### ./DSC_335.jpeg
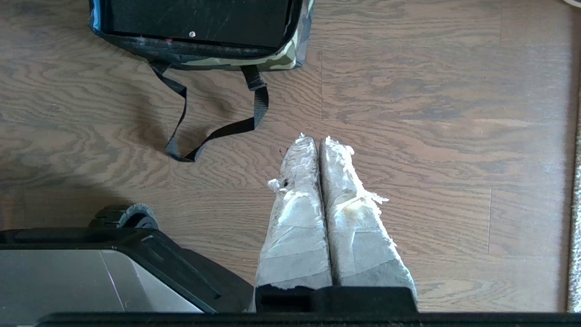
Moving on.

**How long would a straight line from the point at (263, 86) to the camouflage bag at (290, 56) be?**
0.063 metres.

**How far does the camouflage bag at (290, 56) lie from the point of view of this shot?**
0.445 metres.

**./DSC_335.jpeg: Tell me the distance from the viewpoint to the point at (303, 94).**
0.560 metres.

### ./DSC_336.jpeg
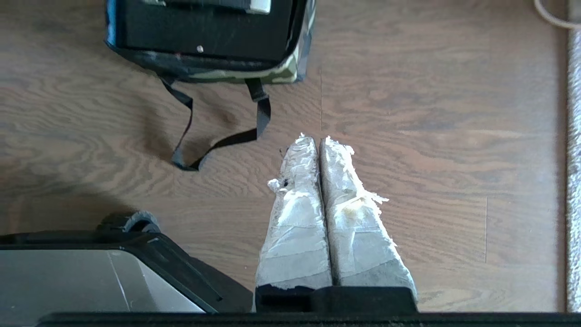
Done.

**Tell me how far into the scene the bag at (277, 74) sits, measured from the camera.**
0.466 metres.

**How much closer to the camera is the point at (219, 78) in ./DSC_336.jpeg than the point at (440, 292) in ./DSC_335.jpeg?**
0.102 metres.

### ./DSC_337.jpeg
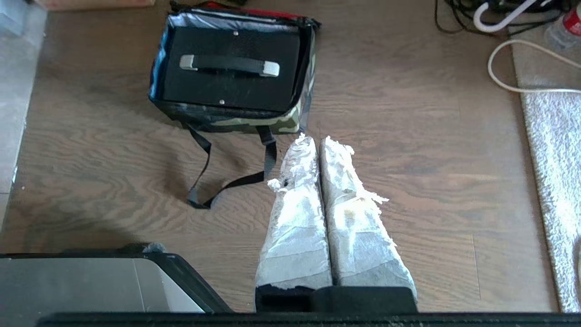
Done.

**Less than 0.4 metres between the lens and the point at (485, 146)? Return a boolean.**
False

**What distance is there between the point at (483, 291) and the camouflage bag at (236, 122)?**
0.610 metres.

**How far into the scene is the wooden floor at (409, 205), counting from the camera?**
0.641 metres.

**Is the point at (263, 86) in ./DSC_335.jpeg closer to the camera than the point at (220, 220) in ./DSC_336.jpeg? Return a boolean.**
True

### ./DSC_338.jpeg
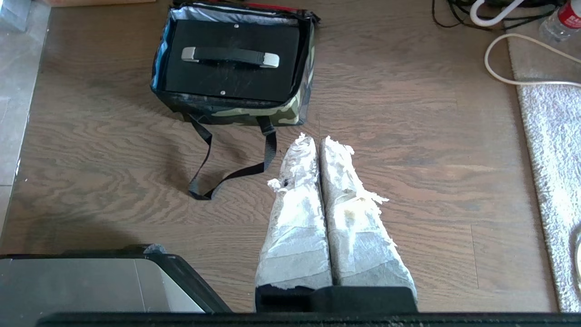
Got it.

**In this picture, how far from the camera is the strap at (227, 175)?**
0.686 metres.

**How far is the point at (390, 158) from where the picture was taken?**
0.669 metres.

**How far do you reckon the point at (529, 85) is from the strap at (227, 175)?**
0.742 metres.

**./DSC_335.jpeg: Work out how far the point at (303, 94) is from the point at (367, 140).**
0.151 metres.

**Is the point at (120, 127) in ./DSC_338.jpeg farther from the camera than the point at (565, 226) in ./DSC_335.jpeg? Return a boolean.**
True

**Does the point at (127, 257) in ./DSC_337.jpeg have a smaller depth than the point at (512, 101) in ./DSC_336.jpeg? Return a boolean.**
True

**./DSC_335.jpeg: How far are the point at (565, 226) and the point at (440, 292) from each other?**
0.267 metres.

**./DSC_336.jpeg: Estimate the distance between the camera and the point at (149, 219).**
0.576 metres.

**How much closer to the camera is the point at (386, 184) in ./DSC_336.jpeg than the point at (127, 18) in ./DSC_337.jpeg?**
0.212 metres.

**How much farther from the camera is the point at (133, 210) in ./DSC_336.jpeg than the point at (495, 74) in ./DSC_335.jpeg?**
0.082 metres.

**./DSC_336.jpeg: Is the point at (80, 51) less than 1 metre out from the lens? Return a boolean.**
True

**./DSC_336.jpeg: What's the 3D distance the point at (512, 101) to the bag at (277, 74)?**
0.462 metres.

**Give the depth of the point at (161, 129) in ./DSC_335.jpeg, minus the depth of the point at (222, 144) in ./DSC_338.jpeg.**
-0.122 metres.

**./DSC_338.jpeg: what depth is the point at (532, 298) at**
0.592 metres.

